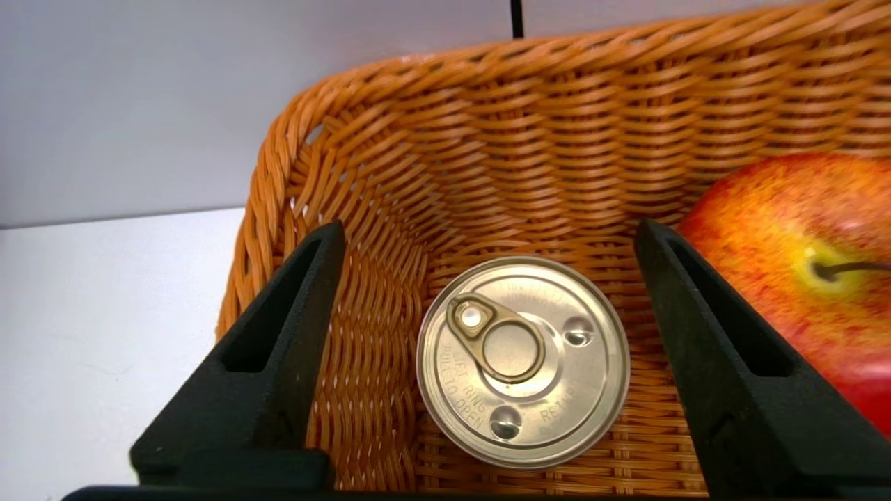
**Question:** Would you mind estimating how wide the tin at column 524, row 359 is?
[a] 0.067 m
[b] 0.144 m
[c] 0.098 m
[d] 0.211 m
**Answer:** a

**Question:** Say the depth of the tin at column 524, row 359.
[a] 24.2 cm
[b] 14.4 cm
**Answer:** b

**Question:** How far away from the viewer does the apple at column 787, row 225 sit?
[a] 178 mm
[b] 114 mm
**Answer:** b

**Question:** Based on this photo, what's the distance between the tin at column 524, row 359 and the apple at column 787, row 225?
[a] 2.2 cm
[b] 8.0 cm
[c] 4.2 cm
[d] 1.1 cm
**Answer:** b

